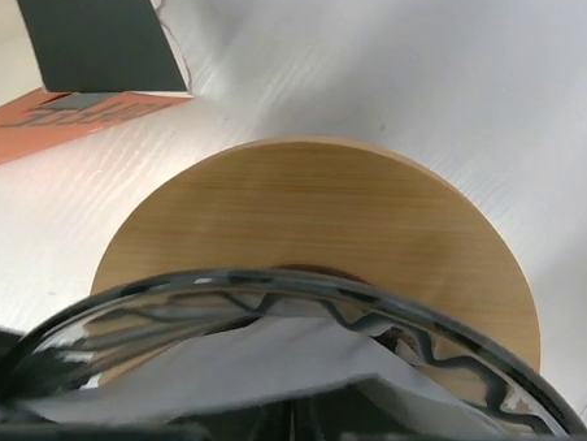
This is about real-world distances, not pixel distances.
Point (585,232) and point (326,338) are 0.21 metres apart.
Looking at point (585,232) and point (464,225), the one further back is point (585,232).
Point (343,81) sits 0.25 metres from the camera.
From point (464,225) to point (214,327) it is 0.06 metres.
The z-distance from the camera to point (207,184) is 0.12 metres.
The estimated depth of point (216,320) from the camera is 0.11 metres.
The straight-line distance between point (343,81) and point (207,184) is 0.15 metres.
